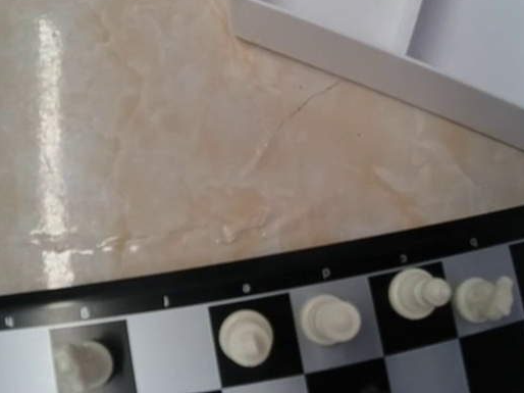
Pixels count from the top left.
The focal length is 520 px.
Is the breadth of the white pawn at column 416, row 293 smaller than 0.035 meters? Reply YES or NO. YES
Which is more close to camera, the white tray or the white pawn at column 416, row 293? The white pawn
